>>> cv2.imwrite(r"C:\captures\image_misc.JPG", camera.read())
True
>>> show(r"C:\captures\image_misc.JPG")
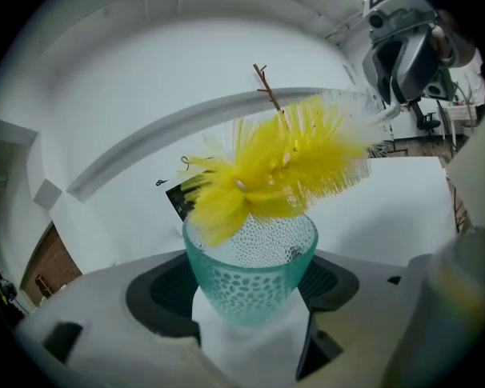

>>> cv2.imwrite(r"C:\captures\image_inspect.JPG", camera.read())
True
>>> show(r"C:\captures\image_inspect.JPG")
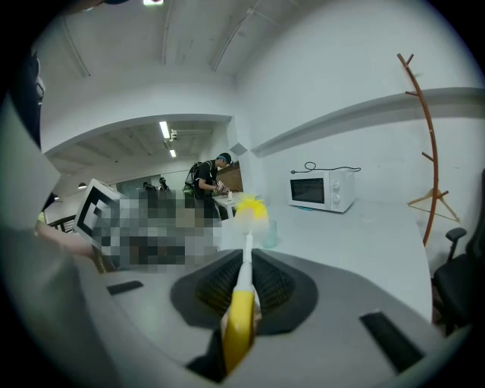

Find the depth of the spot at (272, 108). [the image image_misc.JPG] 1.065 m
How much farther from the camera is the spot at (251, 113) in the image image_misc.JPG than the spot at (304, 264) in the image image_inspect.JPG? 0.938 m
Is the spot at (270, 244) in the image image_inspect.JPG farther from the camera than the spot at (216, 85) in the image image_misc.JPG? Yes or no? no
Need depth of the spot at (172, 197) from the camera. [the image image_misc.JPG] 0.471 m
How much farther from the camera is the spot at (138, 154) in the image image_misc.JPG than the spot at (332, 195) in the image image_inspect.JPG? 0.214 m
